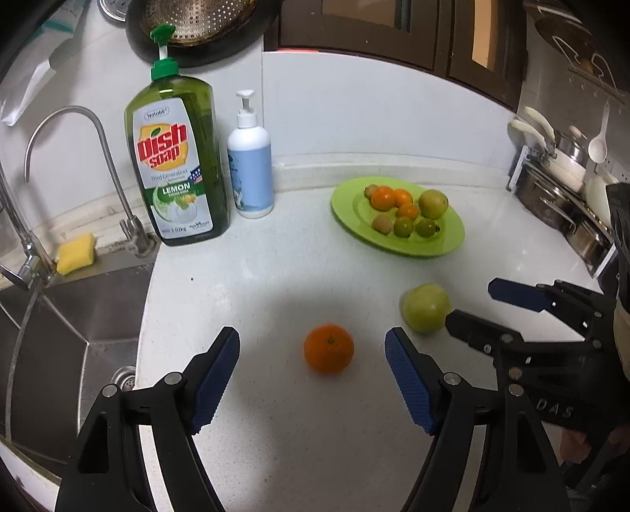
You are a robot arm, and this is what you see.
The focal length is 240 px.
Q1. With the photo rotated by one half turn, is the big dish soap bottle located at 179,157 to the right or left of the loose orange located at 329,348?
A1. right

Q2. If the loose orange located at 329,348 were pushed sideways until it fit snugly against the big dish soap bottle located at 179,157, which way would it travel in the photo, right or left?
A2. left

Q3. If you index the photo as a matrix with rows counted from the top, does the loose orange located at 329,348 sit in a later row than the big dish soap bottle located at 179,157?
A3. yes

